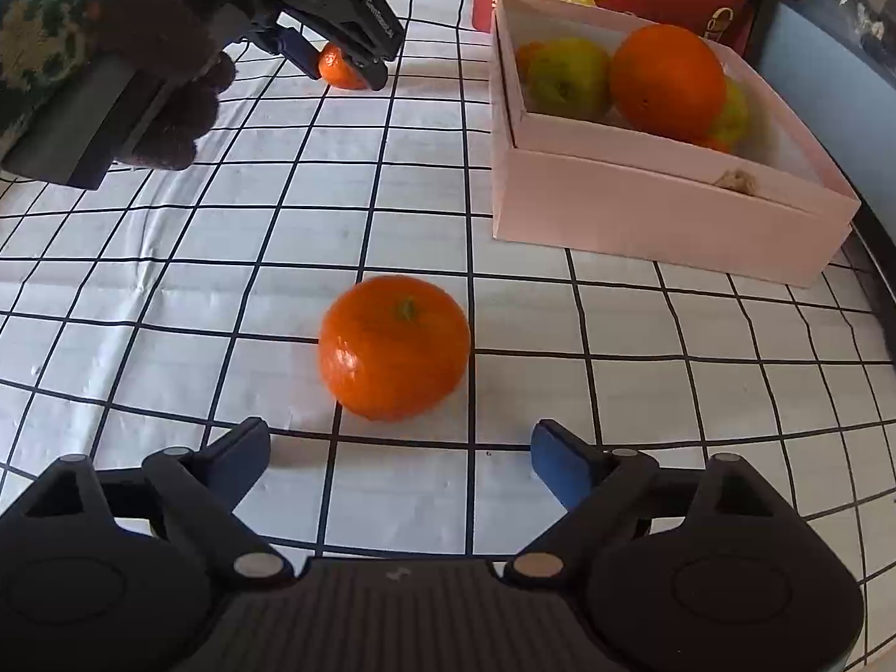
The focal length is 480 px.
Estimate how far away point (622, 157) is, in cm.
16.9
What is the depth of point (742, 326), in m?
0.189
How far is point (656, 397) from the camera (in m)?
0.169
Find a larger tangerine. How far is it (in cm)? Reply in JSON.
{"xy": [394, 346], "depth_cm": 13.9}
